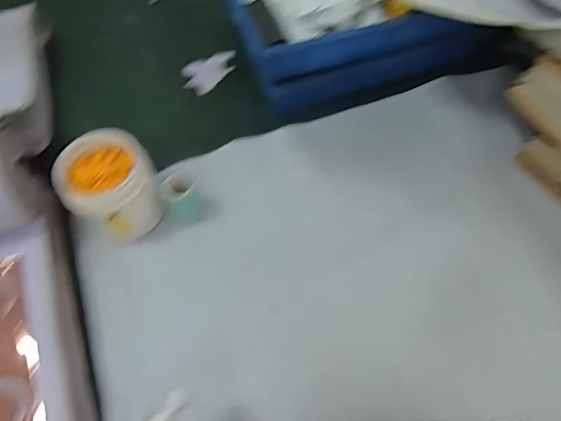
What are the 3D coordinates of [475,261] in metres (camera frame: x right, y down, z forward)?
(0.231, 0.060, 0.490)

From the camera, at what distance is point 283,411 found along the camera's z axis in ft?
1.45

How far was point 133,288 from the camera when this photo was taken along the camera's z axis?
0.47 m

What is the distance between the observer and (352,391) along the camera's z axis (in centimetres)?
44.6

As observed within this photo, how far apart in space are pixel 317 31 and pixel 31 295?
1.592 ft

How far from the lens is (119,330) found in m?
0.45

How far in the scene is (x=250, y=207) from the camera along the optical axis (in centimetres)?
51.9

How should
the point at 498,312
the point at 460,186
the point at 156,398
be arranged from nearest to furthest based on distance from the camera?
the point at 156,398, the point at 498,312, the point at 460,186

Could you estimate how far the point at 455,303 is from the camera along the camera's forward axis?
0.47 meters

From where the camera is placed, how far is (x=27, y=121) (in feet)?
1.77

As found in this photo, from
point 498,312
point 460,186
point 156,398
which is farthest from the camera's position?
point 460,186

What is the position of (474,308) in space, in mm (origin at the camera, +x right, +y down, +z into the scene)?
(220, 112, 470)

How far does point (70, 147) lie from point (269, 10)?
0.31m

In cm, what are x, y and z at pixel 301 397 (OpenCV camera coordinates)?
(2.3, 20.4, 44.7)

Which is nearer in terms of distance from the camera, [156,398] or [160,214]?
[156,398]

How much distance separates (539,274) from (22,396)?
1.864 feet

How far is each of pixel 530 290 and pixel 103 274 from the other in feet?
1.61

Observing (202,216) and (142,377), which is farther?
(202,216)

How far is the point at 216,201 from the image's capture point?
52.1cm

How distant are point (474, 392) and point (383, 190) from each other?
244mm

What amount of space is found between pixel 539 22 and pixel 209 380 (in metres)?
0.52

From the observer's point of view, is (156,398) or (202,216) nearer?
(156,398)

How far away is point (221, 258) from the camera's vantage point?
0.49m
